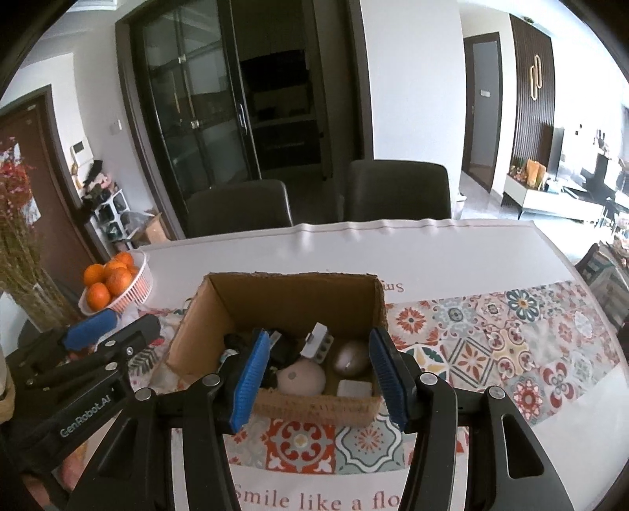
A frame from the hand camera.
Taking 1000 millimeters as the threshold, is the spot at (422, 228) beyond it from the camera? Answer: no
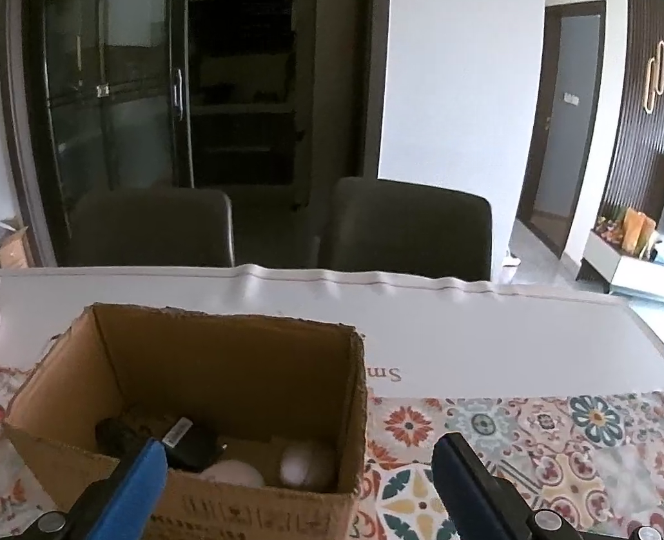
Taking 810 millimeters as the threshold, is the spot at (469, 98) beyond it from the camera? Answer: yes
